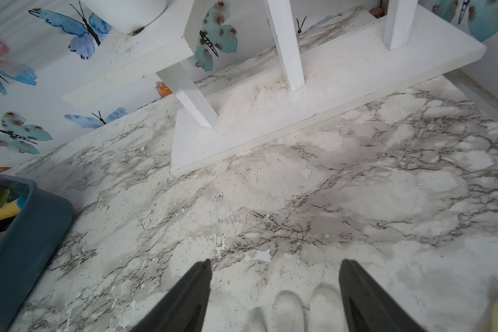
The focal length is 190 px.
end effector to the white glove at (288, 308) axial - 4 cm
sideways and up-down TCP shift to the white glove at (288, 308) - right: 2 cm, then down: 11 cm
